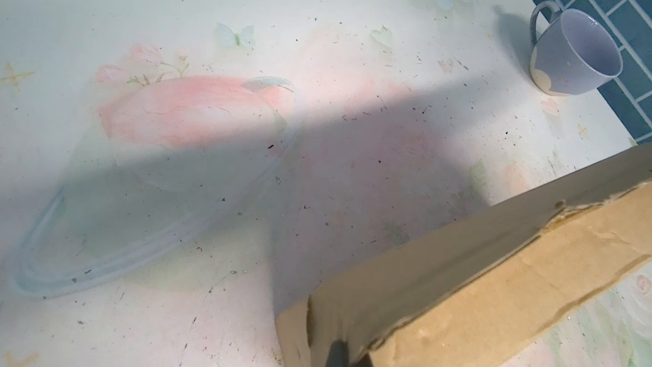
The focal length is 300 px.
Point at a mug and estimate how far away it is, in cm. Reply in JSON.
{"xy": [574, 53], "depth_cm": 42.3}
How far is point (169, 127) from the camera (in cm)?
28.8
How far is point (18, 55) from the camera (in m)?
0.269
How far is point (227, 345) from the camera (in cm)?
24.2
